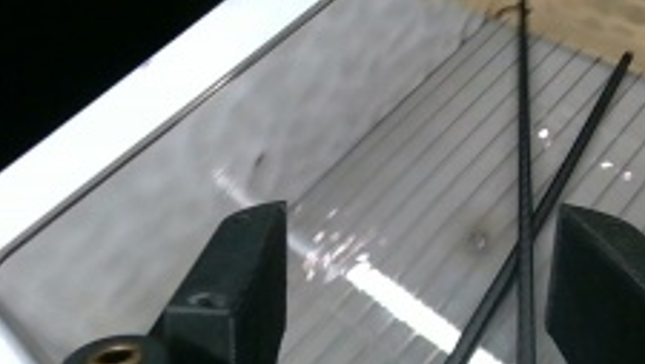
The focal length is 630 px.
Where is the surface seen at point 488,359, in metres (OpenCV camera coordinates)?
(0.057, 0.060, 0.207)

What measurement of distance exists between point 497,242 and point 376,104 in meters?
0.08

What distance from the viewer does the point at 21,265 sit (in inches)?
7.37

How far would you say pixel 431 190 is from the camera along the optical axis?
25.3 cm

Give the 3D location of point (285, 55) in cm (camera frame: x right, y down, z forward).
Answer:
(-1.3, -4.5, 22.7)

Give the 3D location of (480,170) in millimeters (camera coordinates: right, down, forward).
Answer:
(65, -5, 255)

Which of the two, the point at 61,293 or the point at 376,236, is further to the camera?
the point at 376,236

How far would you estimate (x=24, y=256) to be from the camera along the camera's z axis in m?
0.19

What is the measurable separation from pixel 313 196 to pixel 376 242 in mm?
37

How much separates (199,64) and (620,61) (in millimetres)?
209

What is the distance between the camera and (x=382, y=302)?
8.98 inches

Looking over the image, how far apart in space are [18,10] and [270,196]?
317mm

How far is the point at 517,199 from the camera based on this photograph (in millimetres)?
242

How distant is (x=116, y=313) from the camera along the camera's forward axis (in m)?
0.23

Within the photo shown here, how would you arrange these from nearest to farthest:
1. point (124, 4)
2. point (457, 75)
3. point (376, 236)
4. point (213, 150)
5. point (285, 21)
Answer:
point (213, 150)
point (376, 236)
point (457, 75)
point (285, 21)
point (124, 4)

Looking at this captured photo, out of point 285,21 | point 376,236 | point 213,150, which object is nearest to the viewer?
point 213,150

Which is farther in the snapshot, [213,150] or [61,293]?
[213,150]

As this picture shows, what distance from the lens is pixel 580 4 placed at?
11.05 inches

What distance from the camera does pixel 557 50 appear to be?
11.30 inches

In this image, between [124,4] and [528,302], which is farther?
[124,4]

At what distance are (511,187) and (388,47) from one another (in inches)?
3.10

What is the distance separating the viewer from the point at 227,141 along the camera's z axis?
0.23 metres

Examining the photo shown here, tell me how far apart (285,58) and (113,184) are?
2.93 inches
